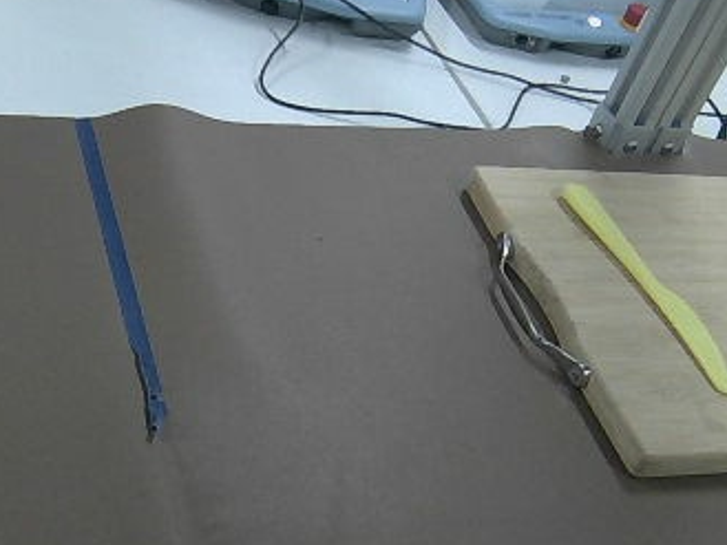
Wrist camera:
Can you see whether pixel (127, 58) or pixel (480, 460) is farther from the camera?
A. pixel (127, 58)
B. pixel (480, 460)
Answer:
A
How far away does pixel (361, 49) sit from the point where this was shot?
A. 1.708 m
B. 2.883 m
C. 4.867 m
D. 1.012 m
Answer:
D
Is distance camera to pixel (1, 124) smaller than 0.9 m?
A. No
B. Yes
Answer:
B
